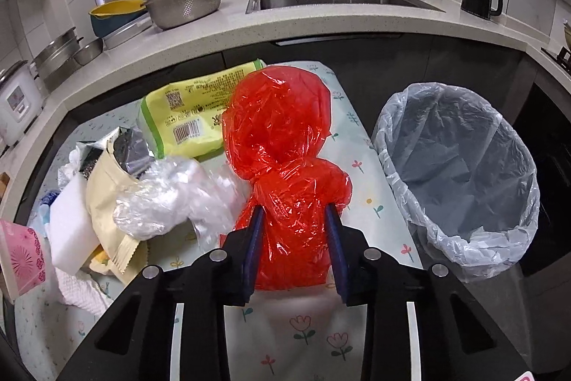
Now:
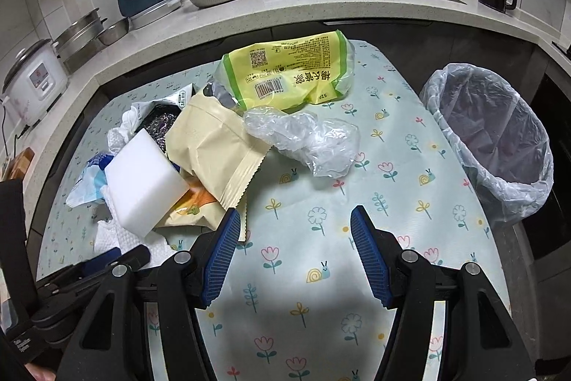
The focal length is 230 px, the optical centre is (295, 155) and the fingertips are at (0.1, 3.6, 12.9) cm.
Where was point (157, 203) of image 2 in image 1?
[77, 250]
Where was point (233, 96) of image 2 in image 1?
[152, 142]
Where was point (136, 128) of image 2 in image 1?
[79, 167]
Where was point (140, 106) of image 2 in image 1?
[80, 147]
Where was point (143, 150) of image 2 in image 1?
[70, 197]
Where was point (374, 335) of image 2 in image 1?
out of view
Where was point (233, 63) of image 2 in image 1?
[150, 107]
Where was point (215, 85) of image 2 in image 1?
[135, 131]
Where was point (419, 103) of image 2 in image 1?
[365, 140]
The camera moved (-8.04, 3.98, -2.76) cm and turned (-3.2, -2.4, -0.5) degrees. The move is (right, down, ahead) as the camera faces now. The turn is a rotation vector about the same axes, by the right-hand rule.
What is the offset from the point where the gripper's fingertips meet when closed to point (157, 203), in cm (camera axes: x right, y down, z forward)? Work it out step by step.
Same point in image 1: (77, 250)
Lens distortion: too large to triangulate
Depth by eye ≈ 16.0 cm
Right of the camera ≈ -11.3 cm
Down from the camera ≈ 3.9 cm
From the fingertips = (right, down, depth) - fingertips = (-11.3, 3.9, 16.0) - (0.1, 3.6, 12.9) = (-11.4, 0.3, 3.1) cm
Between the fingers? no
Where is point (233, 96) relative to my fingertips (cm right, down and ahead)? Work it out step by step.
Same point in image 1: (152, 142)
Lens distortion: too large to triangulate
Depth by eye ≈ 26.0 cm
Right of the camera ≈ -7.3 cm
Down from the camera ≈ -7.1 cm
From the fingertips = (right, down, depth) - fingertips = (-7.3, -7.1, 26.0) - (0.1, 3.6, 12.9) = (-7.4, -10.7, 13.1) cm
Between the fingers? no
